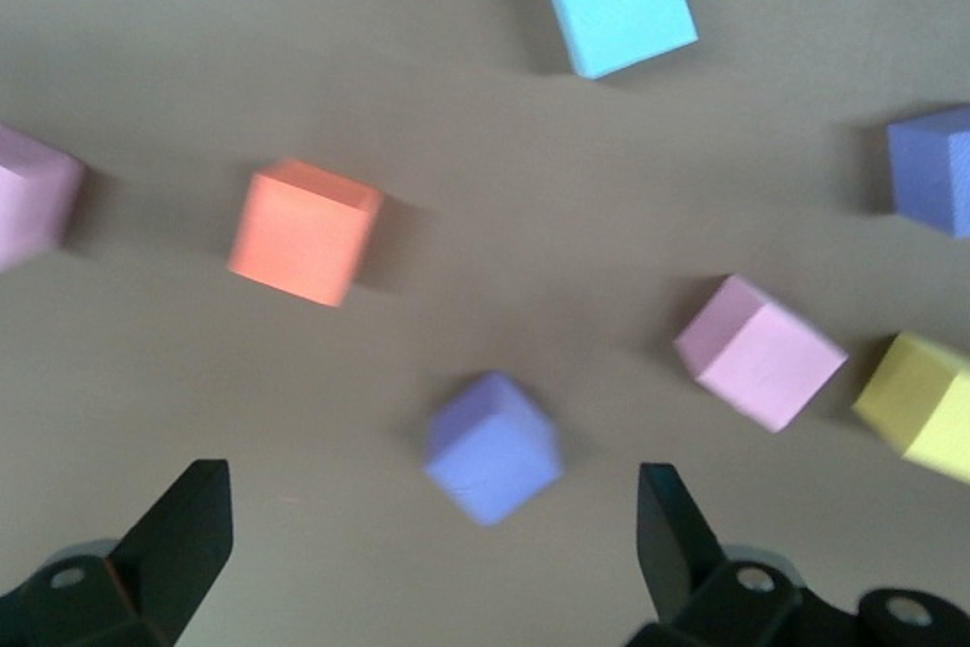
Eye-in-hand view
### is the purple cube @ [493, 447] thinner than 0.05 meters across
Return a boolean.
False

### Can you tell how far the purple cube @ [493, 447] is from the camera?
Approximately 0.433 meters.

